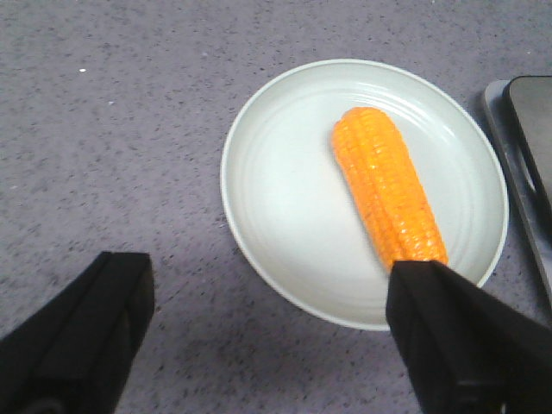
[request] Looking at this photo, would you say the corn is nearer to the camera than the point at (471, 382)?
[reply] no
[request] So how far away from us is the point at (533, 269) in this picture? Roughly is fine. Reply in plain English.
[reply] The point at (533, 269) appears at a camera distance of 30 cm.
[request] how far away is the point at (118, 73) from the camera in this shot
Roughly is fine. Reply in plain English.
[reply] The point at (118, 73) has a depth from the camera of 33 cm.
